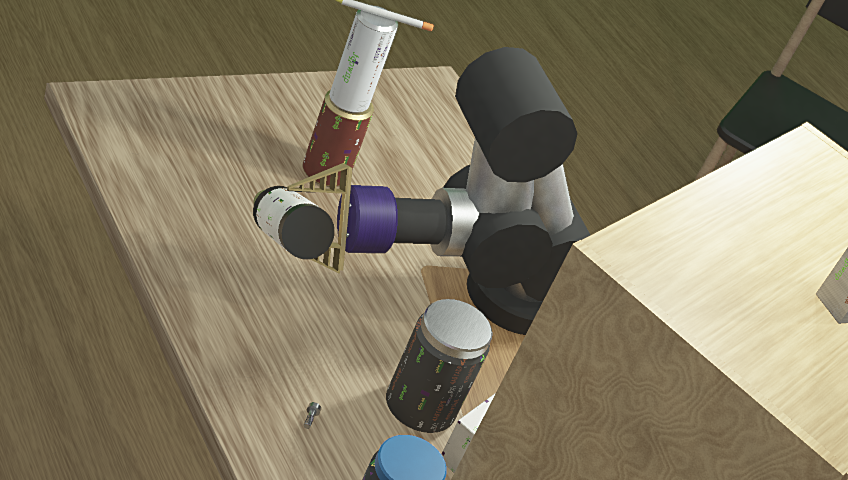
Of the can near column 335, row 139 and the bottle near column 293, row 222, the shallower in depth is the bottle.
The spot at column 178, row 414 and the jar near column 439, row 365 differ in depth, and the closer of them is the jar near column 439, row 365.
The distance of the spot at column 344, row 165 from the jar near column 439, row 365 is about 0.26 meters.
